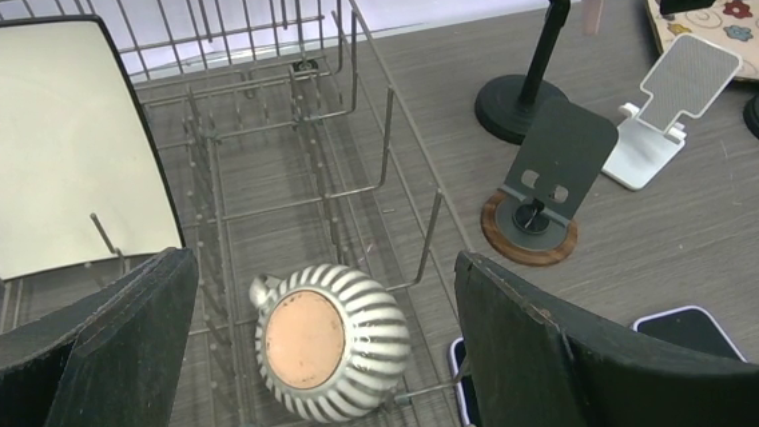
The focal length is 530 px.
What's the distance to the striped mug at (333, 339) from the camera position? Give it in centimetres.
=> 31.1 centimetres.
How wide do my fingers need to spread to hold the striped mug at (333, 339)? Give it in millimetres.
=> 96 millimetres.
